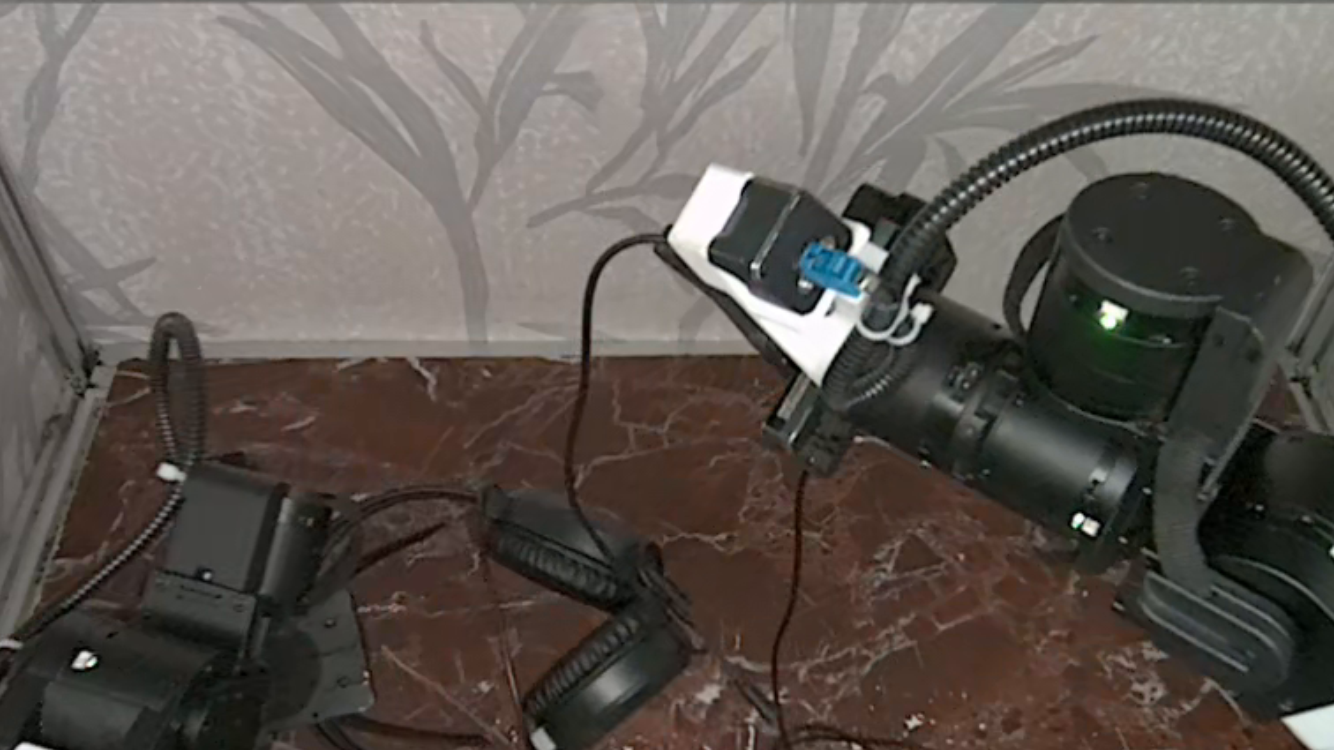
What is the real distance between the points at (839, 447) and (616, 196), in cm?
68.6
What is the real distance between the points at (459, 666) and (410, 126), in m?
0.449
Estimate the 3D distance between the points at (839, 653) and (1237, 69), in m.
0.582
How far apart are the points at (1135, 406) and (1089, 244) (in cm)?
5.4
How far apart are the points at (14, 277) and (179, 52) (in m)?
0.277
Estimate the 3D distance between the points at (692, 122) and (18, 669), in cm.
75.1
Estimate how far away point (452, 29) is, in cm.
102.1
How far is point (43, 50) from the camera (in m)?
1.026
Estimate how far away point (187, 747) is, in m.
0.498
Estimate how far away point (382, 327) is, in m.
1.260
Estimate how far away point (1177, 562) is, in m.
0.397
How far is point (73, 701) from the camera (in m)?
0.489
